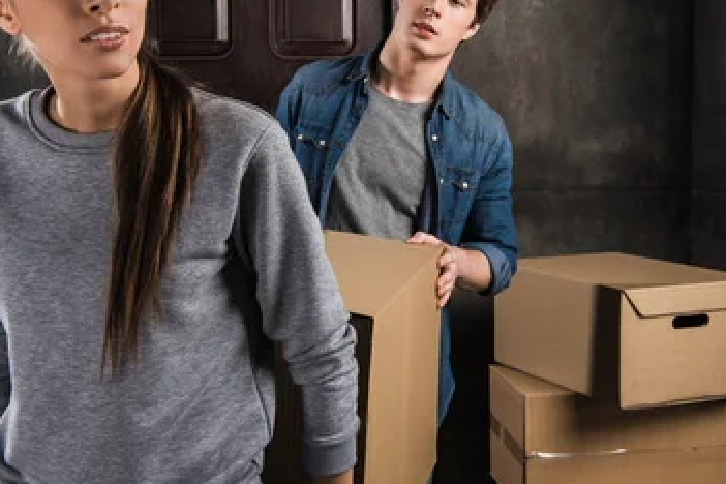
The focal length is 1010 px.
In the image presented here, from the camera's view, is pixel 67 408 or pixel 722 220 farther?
pixel 722 220

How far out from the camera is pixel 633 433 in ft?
7.71

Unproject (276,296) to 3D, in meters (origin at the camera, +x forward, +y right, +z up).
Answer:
(0.93, -0.08, -0.05)

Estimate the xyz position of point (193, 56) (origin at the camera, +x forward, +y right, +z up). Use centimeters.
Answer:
(285, -48, 52)

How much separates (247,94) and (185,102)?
1.98 m

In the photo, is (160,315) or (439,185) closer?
(160,315)

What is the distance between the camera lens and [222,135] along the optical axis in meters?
0.92

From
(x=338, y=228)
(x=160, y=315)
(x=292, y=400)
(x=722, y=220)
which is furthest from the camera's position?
(x=722, y=220)

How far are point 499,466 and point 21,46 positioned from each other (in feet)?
6.15

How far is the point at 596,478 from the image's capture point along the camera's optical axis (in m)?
2.37

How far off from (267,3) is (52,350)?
210cm

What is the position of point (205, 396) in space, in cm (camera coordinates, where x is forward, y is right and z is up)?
(92, -14, -14)

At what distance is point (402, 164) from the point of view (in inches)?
86.1

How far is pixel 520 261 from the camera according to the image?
247cm

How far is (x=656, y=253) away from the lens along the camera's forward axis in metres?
3.04

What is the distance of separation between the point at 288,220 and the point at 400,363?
0.49 meters

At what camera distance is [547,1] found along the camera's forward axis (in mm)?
2917

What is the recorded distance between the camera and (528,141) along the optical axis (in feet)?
9.72

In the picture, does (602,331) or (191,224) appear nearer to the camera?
(191,224)

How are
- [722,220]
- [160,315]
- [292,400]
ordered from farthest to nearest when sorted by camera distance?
1. [722,220]
2. [292,400]
3. [160,315]

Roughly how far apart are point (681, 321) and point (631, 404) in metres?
0.29

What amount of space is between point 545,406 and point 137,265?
1.63 m

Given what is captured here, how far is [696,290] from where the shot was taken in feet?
7.15
